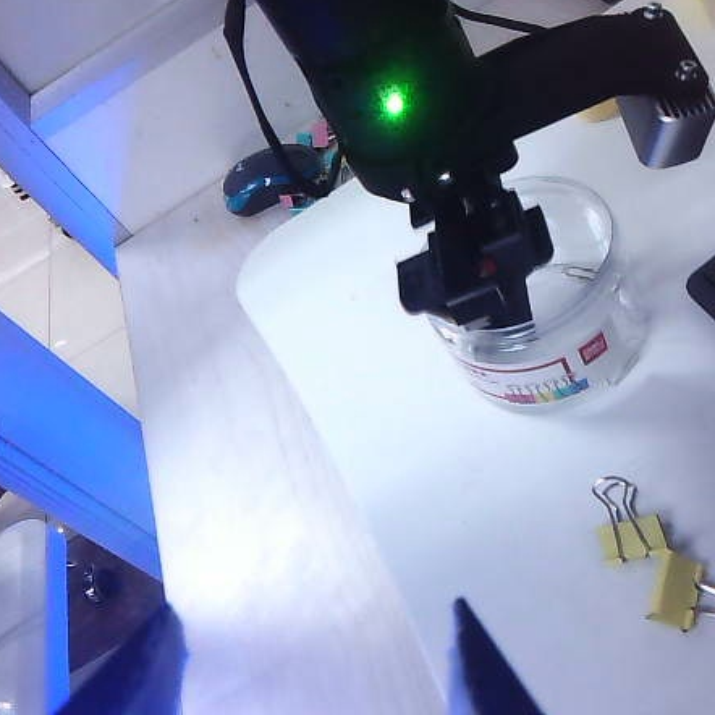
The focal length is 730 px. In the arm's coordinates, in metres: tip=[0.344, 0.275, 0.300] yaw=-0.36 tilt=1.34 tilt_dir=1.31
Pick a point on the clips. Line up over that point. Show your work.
Clips: at (675, 592)
Going straight down, the gripper lands: below the picture
Gap right in the picture ≈ 0.039 m
Gap up in the picture ≈ 0.085 m
Picture right, in the arm's axes = (cos(yaw), sin(yaw)) = (cos(-0.36), sin(-0.36)) = (0.936, -0.352)
Picture up, in the arm's axes = (-sin(yaw), cos(yaw)) = (0.352, 0.936)
Move = gap right · picture right + gap up · picture up = 0.039 · (0.936, -0.352) + 0.085 · (0.352, 0.936) = (0.066, 0.066) m
Target = tip + move = (0.344, 0.275) + (0.066, 0.066) = (0.410, 0.341) m
Length of the move = √(0.066² + 0.066²) = 0.093 m
Lined up already (within 0.02 m)? 0.093 ≥ 0.02, so no
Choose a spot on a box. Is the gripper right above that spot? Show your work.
Box: at (558, 329)
Going straight down, the gripper lands: below the picture
Gap right in the picture ≈ 0.021 m
Gap up in the picture ≈ 0.177 m
Picture right, in the arm's axes = (cos(yaw), sin(yaw)) = (cos(-0.36), sin(-0.36)) = (0.936, -0.352)
Picture up, in the arm's axes = (-sin(yaw), cos(yaw)) = (0.352, 0.936)
Move = gap right · picture right + gap up · picture up = 0.021 · (0.936, -0.352) + 0.177 · (0.352, 0.936) = (0.082, 0.158) m
Target = tip + move = (0.344, 0.275) + (0.082, 0.158) = (0.426, 0.433) m
Length of the move = √(0.082² + 0.158²) = 0.178 m
Lined up (within 0.02 m)? 0.178 ≥ 0.02, so no
